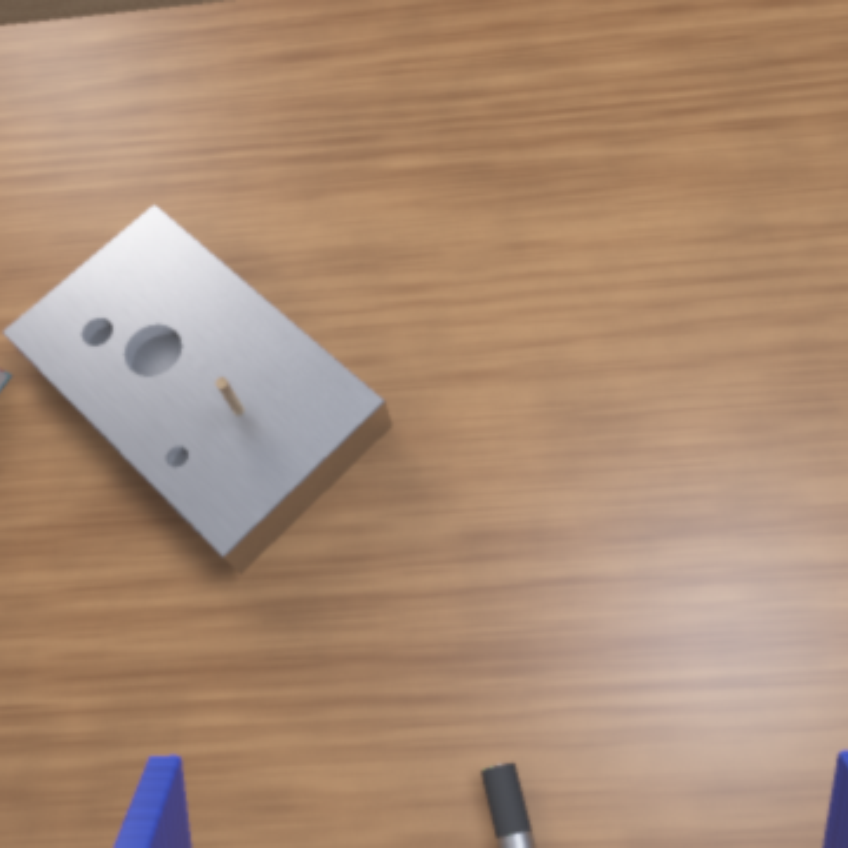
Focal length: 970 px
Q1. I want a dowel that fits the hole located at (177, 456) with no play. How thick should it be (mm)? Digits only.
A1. 10

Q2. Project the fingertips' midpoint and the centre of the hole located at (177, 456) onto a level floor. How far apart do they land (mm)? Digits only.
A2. 215

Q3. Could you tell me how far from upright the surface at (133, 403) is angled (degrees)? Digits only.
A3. 90

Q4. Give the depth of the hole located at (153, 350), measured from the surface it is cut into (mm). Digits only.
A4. 11

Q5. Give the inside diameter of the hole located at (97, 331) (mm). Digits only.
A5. 16

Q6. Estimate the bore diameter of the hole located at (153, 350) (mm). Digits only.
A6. 28

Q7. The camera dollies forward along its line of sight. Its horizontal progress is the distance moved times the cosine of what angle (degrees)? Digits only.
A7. 65

